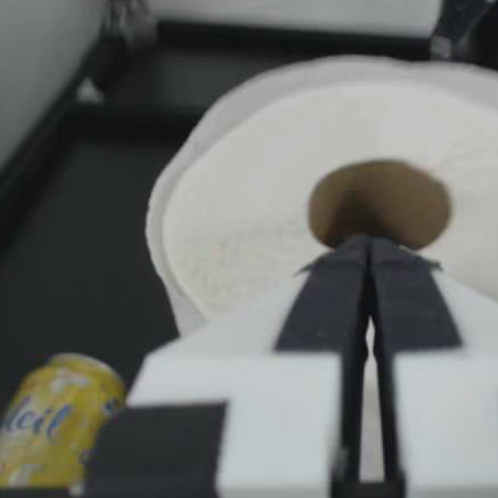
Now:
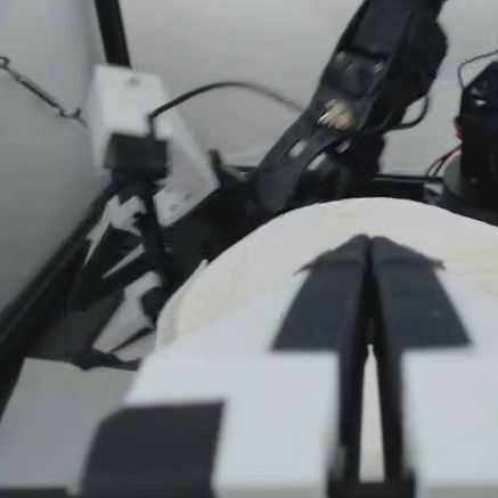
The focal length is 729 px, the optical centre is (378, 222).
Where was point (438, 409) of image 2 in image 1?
on the gripper
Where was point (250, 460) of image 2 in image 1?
on the gripper
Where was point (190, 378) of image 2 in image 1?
on the gripper
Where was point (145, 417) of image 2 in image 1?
on the gripper
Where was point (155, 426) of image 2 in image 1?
on the gripper
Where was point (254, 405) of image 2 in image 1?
on the gripper
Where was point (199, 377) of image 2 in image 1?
on the gripper
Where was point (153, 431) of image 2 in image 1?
on the gripper
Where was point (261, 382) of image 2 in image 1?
on the gripper
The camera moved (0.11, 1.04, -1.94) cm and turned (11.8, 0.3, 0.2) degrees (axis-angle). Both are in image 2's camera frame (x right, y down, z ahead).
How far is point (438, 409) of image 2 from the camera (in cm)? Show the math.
Match in image 1: it moves with the camera, so can't triangulate
Estimated depth ~ 6.2 cm
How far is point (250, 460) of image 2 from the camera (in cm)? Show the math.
Match in image 1: it moves with the camera, so can't triangulate
Estimated depth ~ 5.6 cm
